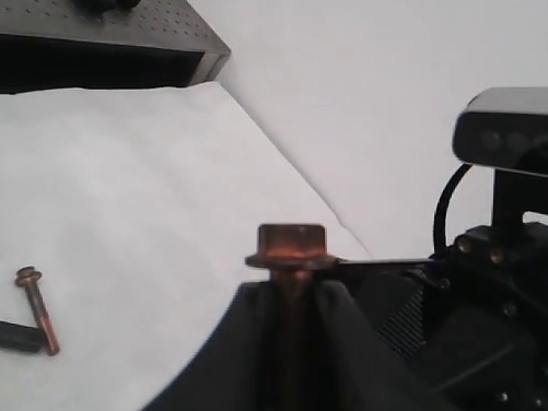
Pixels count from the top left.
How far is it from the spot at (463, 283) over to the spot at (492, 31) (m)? around 0.57 m
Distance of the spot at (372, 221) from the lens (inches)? around 32 in
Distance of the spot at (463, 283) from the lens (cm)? around 19 cm
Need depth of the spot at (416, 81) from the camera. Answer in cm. around 73 cm
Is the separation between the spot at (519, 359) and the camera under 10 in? yep
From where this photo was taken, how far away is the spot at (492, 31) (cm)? around 66 cm
